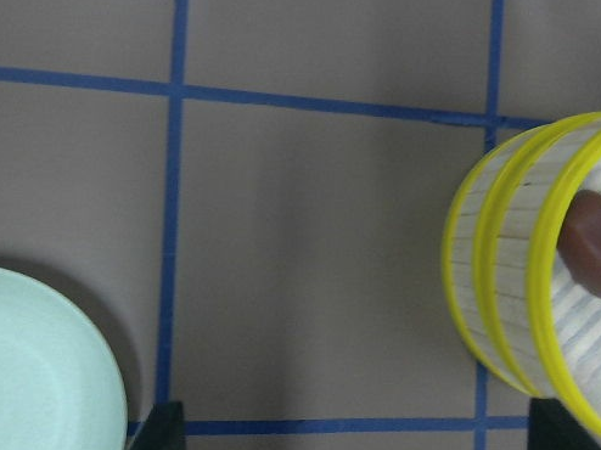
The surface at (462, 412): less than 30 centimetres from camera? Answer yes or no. no
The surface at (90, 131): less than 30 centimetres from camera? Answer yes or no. no
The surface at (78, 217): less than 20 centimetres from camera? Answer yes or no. no
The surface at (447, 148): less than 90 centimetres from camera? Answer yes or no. yes
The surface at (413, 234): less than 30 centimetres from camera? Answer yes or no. no
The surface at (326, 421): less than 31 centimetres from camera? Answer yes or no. no
